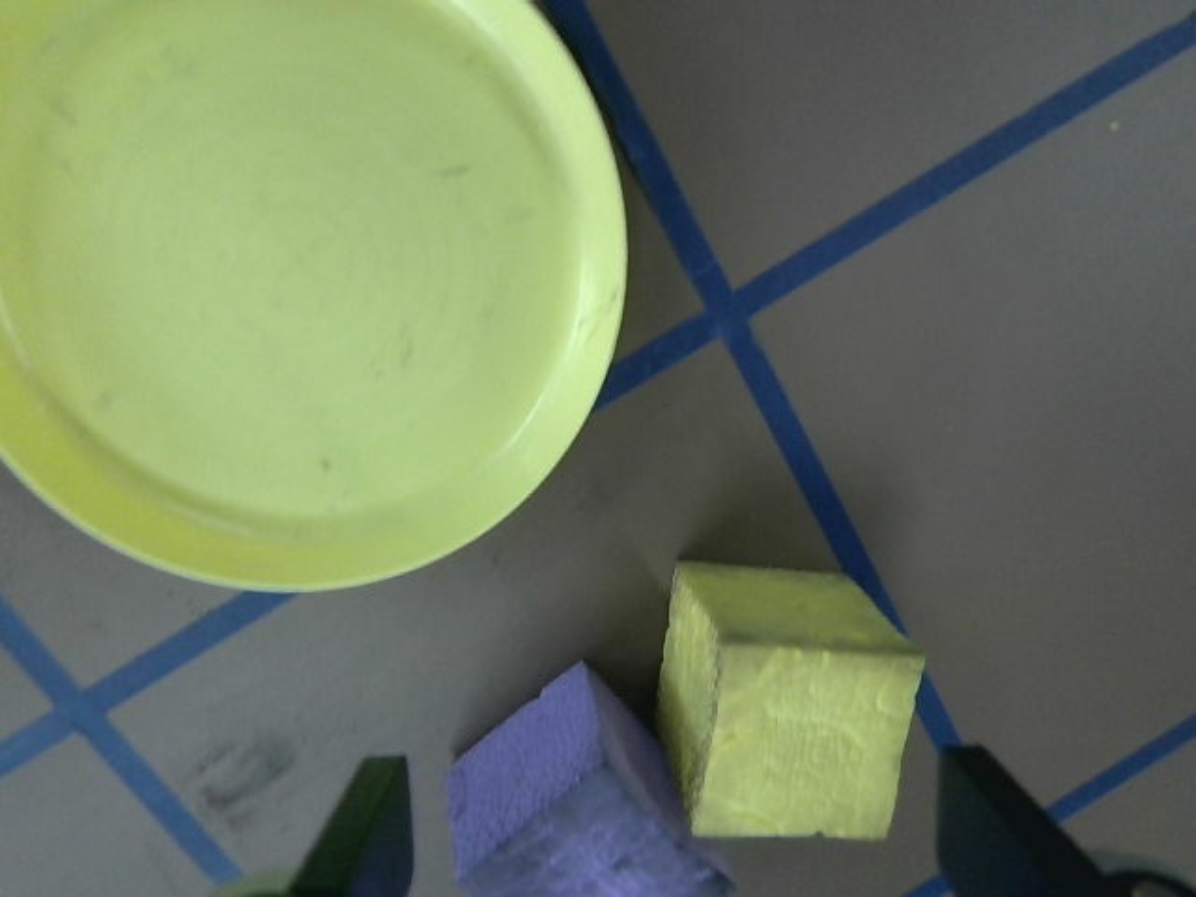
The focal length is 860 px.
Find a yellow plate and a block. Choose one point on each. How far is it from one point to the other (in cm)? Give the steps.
Yellow plate: at (313, 242), depth ≈ 24.6 cm
Block: at (791, 681), depth ≈ 23.6 cm
Gap across the image ≈ 18.2 cm
Depth gap = 24.6 - 23.6 = 1.0 cm
Straight-line distance = √(gap across the image² + depth gap²) = √(18.2² + 1.0²) = 18.2 cm
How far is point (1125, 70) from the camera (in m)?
0.270
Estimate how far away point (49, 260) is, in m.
0.237
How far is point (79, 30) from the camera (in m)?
0.223
